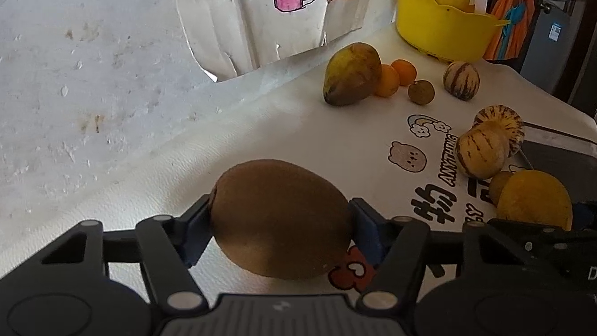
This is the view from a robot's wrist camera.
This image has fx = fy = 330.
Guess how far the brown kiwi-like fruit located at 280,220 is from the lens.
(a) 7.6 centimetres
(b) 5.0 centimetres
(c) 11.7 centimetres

(c) 11.7 centimetres

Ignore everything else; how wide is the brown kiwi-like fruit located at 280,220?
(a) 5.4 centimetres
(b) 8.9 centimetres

(a) 5.4 centimetres

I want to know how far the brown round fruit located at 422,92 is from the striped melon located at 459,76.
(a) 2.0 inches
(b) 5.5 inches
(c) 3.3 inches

(c) 3.3 inches

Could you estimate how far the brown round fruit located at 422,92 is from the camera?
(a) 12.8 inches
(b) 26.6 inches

(a) 12.8 inches

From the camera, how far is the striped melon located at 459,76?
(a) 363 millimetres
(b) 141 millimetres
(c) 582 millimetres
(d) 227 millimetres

(a) 363 millimetres

